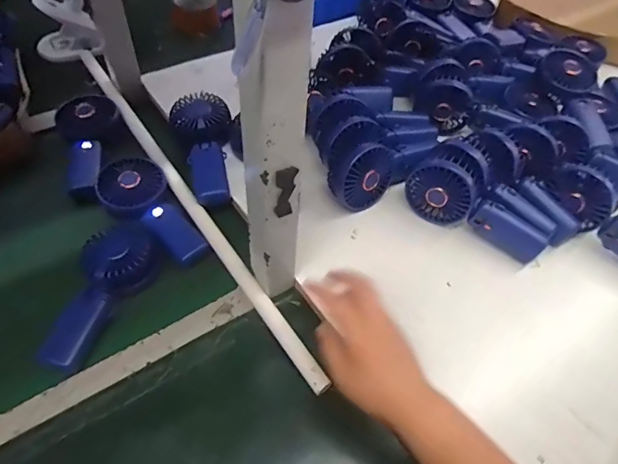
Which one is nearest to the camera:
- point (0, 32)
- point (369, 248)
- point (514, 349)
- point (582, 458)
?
point (582, 458)

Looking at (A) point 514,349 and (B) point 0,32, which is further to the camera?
(B) point 0,32

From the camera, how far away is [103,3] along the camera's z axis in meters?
0.663

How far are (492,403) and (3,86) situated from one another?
2.401ft

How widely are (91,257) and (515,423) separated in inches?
19.26

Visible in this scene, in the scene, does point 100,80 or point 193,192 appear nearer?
point 193,192

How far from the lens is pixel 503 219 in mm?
569

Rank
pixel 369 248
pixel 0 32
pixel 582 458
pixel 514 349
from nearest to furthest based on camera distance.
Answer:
pixel 582 458 → pixel 514 349 → pixel 369 248 → pixel 0 32

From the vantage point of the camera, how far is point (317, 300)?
1.425 feet

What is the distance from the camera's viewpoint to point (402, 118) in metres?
0.668

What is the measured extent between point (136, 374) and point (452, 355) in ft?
1.115

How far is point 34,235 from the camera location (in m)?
0.592

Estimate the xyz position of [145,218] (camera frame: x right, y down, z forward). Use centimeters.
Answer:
(-20.6, -1.7, 58.2)

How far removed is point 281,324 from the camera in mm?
526

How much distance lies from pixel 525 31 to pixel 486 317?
568 millimetres

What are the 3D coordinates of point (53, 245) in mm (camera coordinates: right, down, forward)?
(-327, 18, 592)

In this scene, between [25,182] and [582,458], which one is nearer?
[582,458]

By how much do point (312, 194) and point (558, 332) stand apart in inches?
13.47

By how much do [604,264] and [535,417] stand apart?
252 mm

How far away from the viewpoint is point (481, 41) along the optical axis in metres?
0.748

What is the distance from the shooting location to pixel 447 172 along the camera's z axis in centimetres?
56.8

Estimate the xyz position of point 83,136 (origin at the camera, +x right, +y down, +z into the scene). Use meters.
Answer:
(-0.322, -0.136, 0.663)

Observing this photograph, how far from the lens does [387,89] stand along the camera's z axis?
73.2cm
